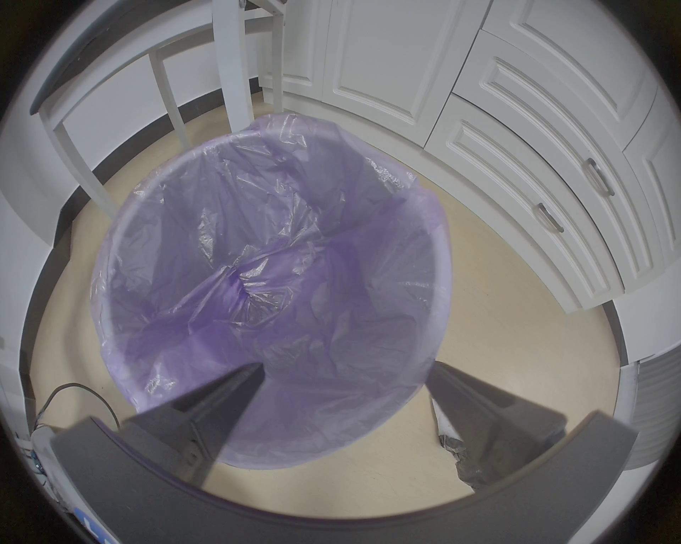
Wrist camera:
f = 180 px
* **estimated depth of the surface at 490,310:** 14.3 in
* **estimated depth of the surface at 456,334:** 13.0 in
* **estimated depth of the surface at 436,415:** 9.8 in
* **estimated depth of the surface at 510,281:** 16.0 in
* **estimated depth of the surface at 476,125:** 12.0 in
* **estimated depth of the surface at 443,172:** 18.5 in
